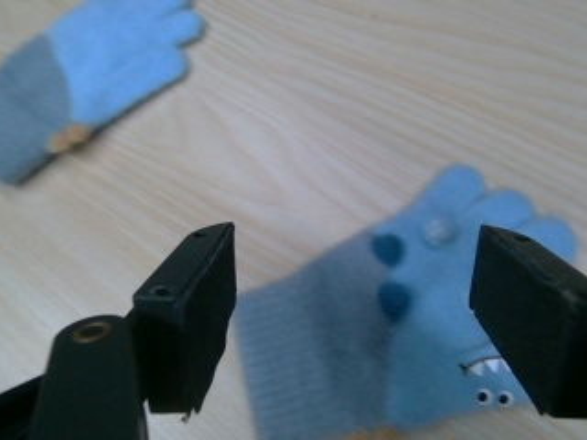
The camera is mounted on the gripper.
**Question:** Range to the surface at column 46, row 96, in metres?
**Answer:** about 0.200 m

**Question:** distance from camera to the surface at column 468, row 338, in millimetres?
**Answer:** about 136 mm

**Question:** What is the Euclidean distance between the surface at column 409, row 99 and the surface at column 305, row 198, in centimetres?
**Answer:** about 6.9 cm

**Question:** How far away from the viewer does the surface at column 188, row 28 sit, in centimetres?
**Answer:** about 21.2 cm

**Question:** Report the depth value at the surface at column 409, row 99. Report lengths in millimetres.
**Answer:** about 184 mm

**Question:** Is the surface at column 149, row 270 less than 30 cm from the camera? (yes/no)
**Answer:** yes

